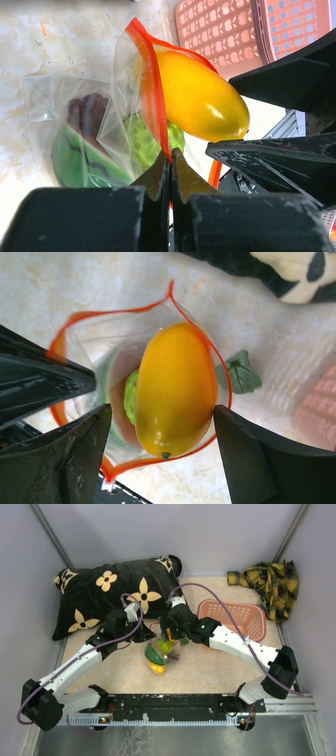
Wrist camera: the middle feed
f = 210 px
The gap between the jaw tips and the yellow mango at (176, 391) is about 20 millimetres.
